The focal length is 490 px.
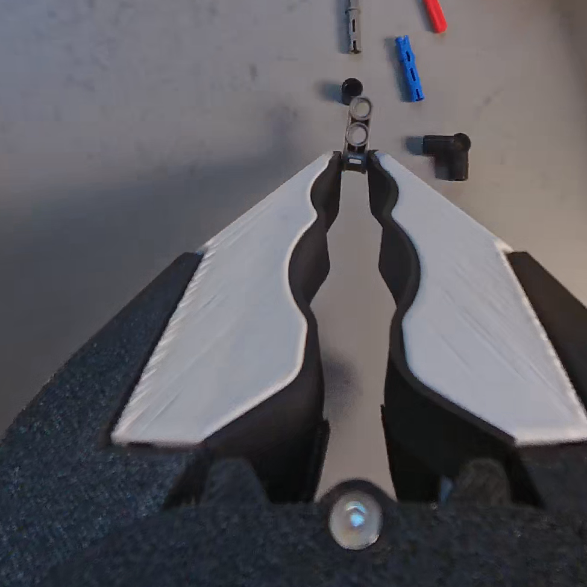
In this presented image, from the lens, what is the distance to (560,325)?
0.08 meters

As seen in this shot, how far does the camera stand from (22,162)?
17.7cm

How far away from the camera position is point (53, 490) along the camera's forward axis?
0.07m

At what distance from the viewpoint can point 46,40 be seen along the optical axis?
0.17 metres

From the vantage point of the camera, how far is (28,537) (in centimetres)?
6.4

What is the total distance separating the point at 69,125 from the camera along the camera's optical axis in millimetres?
174

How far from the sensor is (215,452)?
0.228 feet

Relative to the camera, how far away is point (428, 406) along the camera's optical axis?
0.233ft

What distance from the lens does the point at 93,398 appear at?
7.7cm

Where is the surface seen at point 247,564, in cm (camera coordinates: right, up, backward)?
(-0.4, -2.6, -5.5)
